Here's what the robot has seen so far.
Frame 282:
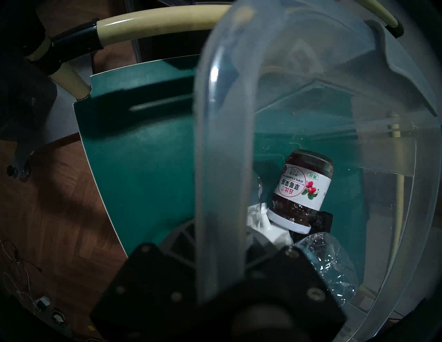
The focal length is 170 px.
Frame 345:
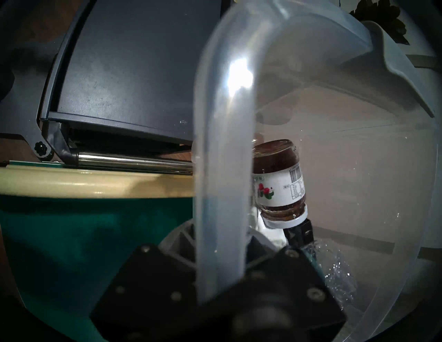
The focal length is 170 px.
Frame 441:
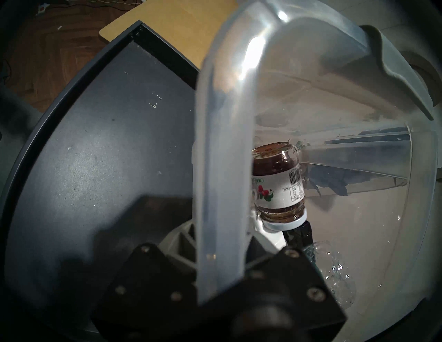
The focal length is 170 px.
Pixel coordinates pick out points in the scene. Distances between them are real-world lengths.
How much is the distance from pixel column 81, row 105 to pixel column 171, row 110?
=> about 21.1 cm
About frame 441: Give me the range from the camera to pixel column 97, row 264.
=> about 26.7 cm
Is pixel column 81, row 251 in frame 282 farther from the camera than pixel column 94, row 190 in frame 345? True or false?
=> true
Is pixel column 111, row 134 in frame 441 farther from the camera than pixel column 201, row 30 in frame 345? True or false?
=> false
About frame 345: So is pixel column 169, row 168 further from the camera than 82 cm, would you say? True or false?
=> false
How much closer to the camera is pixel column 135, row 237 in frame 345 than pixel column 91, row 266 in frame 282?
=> 46.3 cm
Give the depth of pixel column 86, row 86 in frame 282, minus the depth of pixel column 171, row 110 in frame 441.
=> -23.2 cm
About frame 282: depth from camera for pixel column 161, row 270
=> about 6.2 cm
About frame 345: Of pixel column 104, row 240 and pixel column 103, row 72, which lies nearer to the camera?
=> pixel column 103, row 72
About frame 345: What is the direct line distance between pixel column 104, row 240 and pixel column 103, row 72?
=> about 35.7 cm
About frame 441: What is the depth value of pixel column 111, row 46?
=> about 29.9 cm
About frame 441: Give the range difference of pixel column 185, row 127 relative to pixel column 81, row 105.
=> about 17.4 cm
